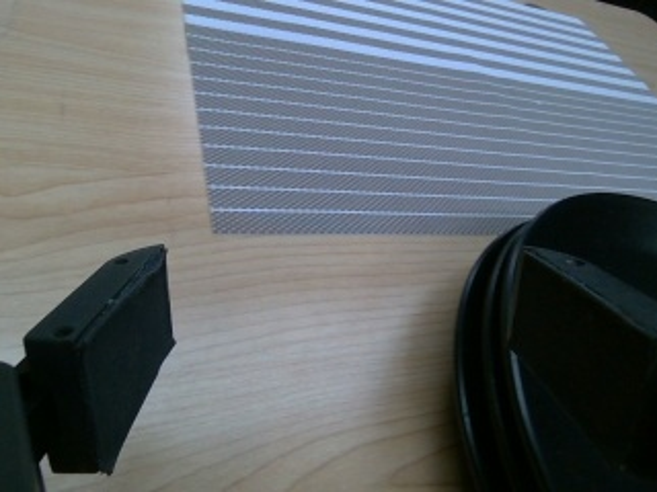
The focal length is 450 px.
How much more distant than the spot at [91, 210] is the mat at [442, 113]?
[A] 9 in
[B] 5 in

[B] 5 in

Please tell me the depth of the spot at [567, 148] as seen from the camera.
[A] 13 in
[B] 6 in

[A] 13 in

the depth at the spot at [37, 288]?
[A] 12 in
[B] 6 in

[B] 6 in

How far off is the mat at [442, 113] from the spot at [37, 288]?
[A] 3 in
[B] 10 in
[C] 6 in

[B] 10 in

Depth comparison between the spot at [432, 271] and the spot at [580, 156]: which is farther?
[A] the spot at [580, 156]
[B] the spot at [432, 271]

[A] the spot at [580, 156]

Distance from camera to the spot at [56, 337]: does it exceed 1 in?
[A] No
[B] Yes

[B] Yes

